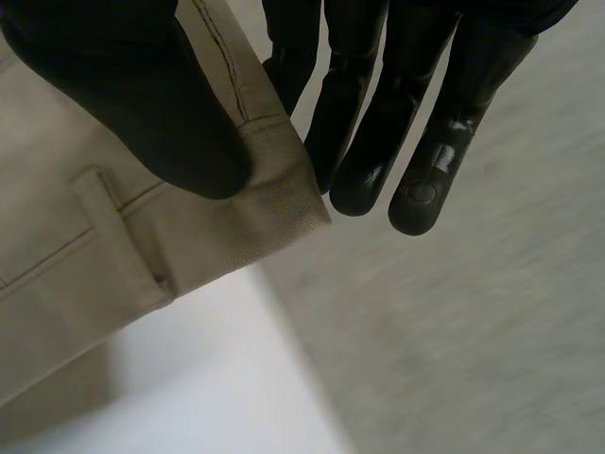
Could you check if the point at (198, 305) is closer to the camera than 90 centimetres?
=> Yep.
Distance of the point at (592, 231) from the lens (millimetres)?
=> Approximately 464 millimetres.
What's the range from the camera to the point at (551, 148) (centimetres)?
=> Approximately 47.9 centimetres.
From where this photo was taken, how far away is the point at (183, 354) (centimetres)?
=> Approximately 45.2 centimetres.
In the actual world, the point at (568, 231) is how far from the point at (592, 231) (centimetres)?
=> Approximately 2.5 centimetres.
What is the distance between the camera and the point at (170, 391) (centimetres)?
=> Approximately 42.3 centimetres.
